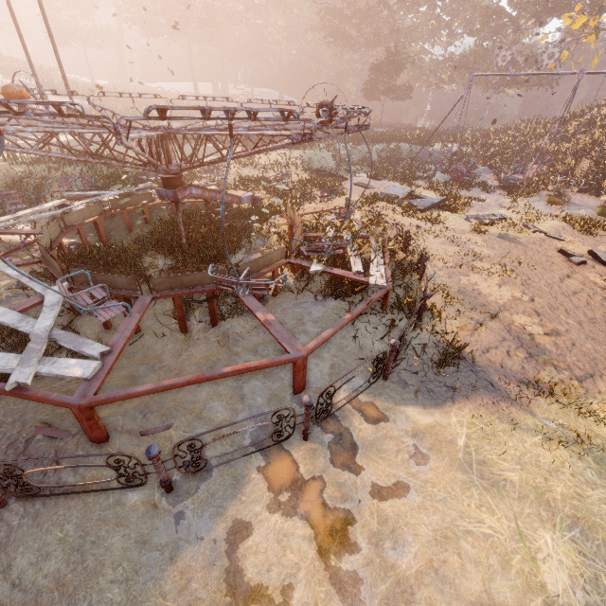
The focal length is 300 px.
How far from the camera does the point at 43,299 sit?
19.6 feet

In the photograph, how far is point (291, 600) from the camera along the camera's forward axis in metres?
3.23

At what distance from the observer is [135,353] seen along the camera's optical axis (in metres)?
6.57

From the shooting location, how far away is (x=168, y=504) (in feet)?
12.9

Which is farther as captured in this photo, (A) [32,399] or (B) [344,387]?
(B) [344,387]

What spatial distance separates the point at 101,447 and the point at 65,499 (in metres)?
0.70

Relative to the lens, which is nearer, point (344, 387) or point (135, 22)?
point (344, 387)

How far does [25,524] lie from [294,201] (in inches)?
502

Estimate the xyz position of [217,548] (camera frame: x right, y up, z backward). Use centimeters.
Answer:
(-101, -290, -357)

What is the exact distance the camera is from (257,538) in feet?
12.1

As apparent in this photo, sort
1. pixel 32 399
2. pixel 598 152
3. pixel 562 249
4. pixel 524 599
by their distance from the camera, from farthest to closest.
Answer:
pixel 598 152 > pixel 562 249 > pixel 32 399 > pixel 524 599

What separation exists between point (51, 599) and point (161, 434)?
1961mm

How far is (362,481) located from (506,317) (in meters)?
5.51

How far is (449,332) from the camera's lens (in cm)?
647

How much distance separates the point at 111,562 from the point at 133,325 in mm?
3364

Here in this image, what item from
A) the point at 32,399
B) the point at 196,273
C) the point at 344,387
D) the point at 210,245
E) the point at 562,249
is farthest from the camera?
the point at 562,249

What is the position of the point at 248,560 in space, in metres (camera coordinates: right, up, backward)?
(-0.63, -2.97, -3.50)

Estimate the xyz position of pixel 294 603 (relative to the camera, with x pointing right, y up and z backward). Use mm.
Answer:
(-85, -3192, -3217)

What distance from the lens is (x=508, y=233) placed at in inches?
513

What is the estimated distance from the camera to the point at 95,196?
11914 mm

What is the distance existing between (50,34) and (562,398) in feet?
68.6

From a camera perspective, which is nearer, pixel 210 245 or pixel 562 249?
pixel 210 245

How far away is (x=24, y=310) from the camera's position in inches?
226
